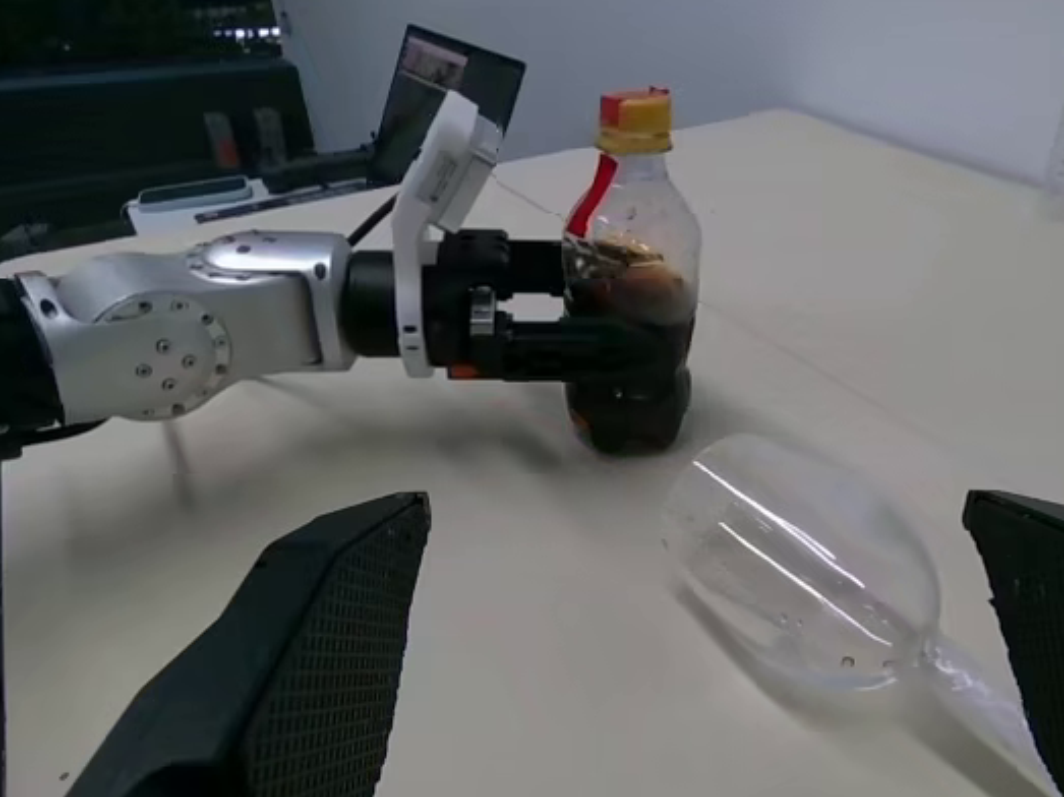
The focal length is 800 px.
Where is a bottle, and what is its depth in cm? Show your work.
Pixel: (633, 228)
Opposite edges: (632, 92), (632, 450)
Size in the image = 450 - 92 = 358 px
Actual size ≈ 16.3 cm
Depth = focal length * actual size / size in the image = 800 * 16.3 / 358 = 36.4 cm
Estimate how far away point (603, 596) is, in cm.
31.4
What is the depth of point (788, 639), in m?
0.296
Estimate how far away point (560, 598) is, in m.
0.314
